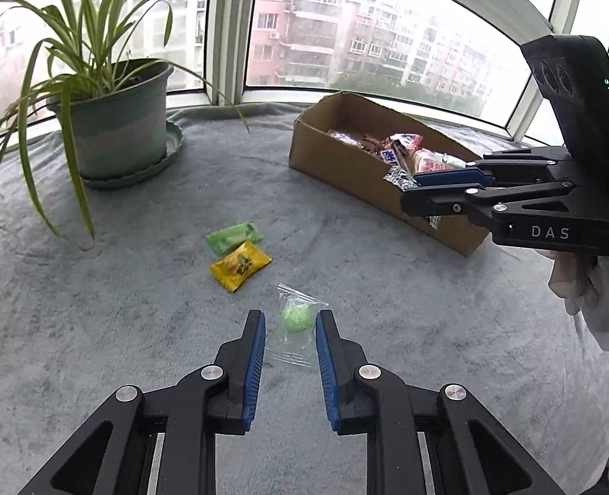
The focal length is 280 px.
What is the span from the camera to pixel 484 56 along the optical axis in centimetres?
48.8

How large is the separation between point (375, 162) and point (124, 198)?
0.887 feet

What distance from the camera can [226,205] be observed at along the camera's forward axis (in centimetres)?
27.9

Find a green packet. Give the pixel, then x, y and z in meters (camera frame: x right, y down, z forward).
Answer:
[234,236], at (-0.063, -0.010, 0.250)

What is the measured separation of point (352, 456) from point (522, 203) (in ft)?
0.604

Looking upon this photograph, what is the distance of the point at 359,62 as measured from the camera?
45.8 cm

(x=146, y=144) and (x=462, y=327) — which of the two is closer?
(x=462, y=327)

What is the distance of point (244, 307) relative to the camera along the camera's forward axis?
0.213m

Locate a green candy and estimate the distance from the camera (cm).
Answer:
[295,318], 12.5 cm

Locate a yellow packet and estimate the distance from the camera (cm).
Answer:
[240, 265], 22.7 cm

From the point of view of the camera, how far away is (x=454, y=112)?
0.620 metres

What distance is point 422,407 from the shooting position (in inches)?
2.56

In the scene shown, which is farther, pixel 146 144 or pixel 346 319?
pixel 146 144

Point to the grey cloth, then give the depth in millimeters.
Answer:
(111, 330), 174 millimeters

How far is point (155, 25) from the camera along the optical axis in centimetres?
28.8

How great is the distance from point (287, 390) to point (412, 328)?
0.119 meters

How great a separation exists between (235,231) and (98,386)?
7.04 inches

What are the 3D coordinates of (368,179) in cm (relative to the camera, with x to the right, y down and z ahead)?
(6.9, -7.4, 29.6)

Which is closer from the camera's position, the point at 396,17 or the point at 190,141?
the point at 190,141

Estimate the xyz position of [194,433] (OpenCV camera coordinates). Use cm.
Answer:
(-2.5, 4.3, 5.2)

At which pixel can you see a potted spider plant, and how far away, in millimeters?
(115, 124), 211 millimeters

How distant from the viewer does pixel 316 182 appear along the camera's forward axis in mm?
328
